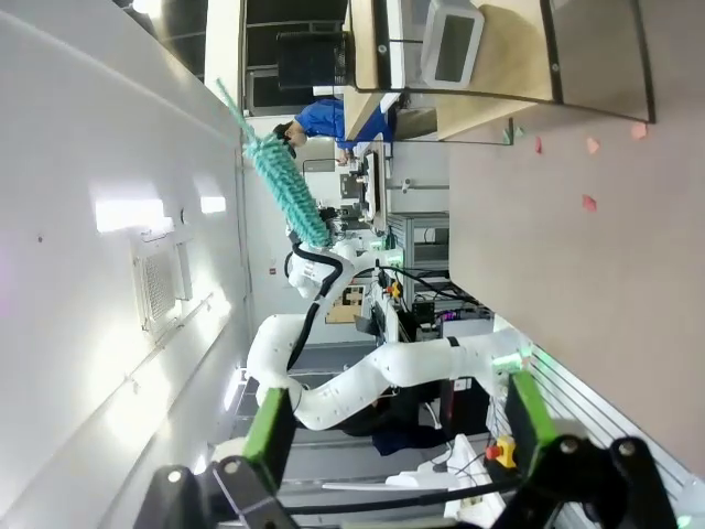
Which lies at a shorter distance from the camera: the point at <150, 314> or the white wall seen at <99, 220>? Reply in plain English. The white wall seen at <99, 220> sits closer.
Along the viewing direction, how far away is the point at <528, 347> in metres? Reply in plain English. Maybe 0.91 m.
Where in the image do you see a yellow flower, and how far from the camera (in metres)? I can't tell, because I don't see any yellow flower.
